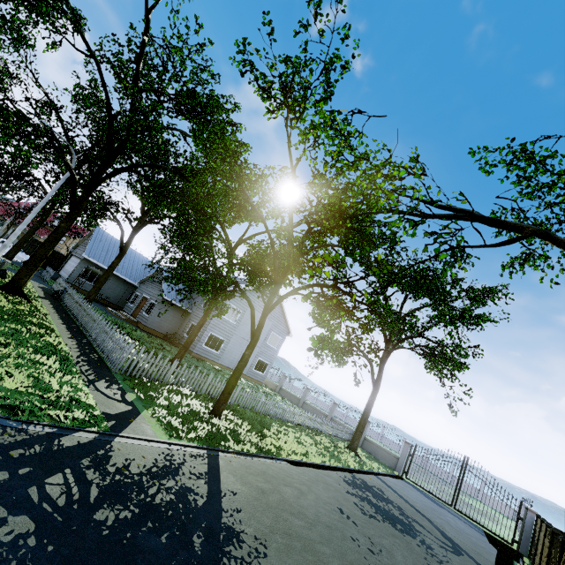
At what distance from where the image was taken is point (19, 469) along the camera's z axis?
12.7ft

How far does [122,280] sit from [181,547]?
3056 cm

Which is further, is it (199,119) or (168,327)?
(168,327)

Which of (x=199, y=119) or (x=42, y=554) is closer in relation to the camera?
(x=42, y=554)

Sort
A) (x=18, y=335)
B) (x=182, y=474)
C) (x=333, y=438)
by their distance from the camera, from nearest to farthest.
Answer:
(x=182, y=474)
(x=18, y=335)
(x=333, y=438)

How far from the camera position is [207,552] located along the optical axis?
4.18m

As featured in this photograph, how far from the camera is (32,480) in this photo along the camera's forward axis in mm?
3797

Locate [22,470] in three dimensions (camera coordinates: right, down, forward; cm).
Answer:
(-356, 258, 387)

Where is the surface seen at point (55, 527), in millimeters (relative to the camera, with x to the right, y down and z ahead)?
(-2677, 2884, 3326)

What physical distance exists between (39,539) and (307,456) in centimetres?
1143

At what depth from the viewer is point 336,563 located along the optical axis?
18.4 feet

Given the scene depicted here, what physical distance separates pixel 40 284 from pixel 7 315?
43.0 feet

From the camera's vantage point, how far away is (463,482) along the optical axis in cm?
3862

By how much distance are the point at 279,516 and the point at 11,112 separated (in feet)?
54.1

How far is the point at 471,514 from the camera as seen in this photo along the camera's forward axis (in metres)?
21.5

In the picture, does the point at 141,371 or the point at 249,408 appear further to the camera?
the point at 249,408

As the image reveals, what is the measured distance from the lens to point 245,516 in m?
5.57

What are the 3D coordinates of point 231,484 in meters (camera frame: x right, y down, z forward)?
(-1.18, 4.69, 6.57)

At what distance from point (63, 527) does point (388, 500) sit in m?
13.7

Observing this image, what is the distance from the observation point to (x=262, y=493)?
690 centimetres

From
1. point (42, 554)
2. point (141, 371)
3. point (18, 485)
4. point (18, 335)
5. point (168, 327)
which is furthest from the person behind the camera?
point (168, 327)

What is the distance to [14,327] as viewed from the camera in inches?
344

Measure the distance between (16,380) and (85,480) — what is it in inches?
119
